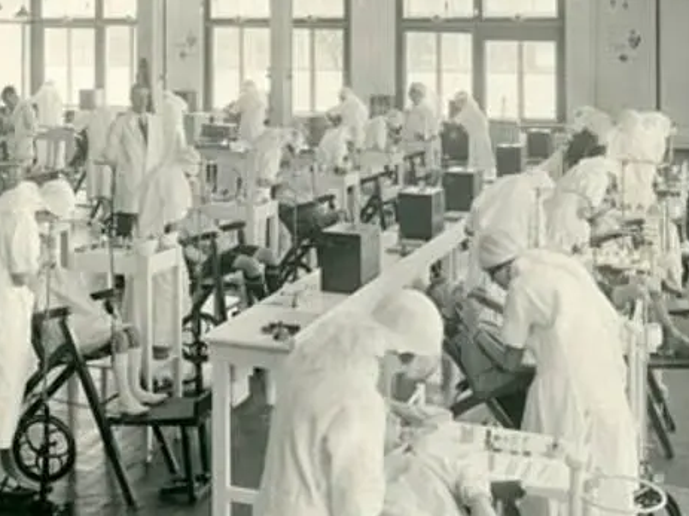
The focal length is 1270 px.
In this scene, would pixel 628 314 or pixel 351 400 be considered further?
pixel 628 314

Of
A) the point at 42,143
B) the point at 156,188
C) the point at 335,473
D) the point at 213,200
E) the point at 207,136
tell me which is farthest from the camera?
the point at 42,143

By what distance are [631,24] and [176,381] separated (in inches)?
420

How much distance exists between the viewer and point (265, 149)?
380 inches

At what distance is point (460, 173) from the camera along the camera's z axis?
26.0 ft

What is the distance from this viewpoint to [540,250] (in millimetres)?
4350

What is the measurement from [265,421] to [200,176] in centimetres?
387

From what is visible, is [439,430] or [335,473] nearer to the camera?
[335,473]

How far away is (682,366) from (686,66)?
10.2 m

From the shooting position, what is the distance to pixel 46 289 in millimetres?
5440

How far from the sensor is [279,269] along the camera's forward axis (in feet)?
25.9

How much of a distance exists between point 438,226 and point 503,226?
1.43m

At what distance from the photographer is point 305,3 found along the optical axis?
673 inches

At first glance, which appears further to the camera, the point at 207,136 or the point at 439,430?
the point at 207,136

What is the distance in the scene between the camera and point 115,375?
18.2ft

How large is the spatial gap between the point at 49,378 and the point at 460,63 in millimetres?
10900

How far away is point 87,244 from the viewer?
23.5 ft

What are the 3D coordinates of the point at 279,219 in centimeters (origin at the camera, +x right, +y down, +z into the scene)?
(-49, -29, 941)

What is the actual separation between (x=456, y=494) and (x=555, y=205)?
3.45 m

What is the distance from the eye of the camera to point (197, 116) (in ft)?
47.6

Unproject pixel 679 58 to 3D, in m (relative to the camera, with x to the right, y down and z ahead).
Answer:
(3.99, -2.38, 15.35)

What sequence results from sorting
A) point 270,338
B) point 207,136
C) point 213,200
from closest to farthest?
point 270,338, point 213,200, point 207,136

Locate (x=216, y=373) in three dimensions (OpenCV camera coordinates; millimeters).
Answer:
(-480, 435, 4753)
